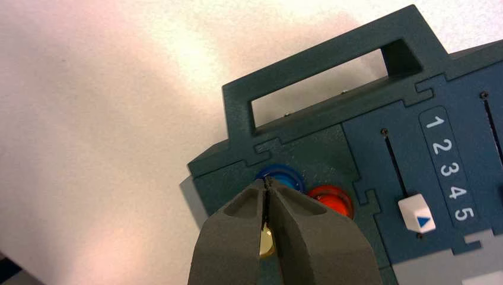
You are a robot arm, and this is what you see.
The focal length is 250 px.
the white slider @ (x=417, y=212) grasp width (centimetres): 1.6
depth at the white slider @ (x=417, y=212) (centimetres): 14.1
